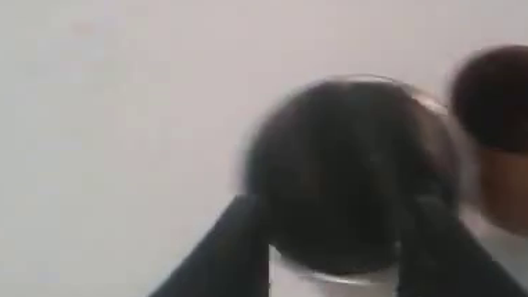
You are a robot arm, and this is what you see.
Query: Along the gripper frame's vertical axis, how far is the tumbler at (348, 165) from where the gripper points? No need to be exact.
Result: The up/down move of the end effector in its own frame that lines it up with the tumbler at (348, 165) is 9 centimetres down.
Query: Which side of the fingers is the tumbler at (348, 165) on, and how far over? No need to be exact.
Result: I need to move sideways to line up with the tumbler at (348, 165), and the move is 1 centimetre right.
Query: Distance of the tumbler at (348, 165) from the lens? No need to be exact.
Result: The camera is separated from the tumbler at (348, 165) by 31 centimetres.
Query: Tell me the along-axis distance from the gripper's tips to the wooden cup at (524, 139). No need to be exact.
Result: The approach depth from the fingertips to the wooden cup at (524, 139) is about 24 centimetres.
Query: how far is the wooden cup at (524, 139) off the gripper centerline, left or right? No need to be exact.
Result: The lateral move that lines the hand up with the wooden cup at (524, 139) is 11 centimetres right.
